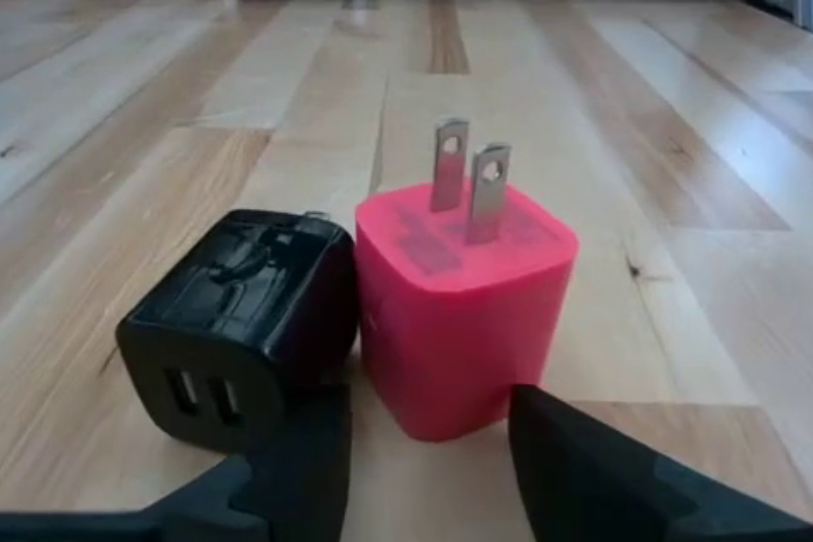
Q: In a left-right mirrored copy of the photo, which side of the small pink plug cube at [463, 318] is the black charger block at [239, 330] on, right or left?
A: right
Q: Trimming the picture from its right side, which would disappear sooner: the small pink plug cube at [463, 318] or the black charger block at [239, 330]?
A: the small pink plug cube
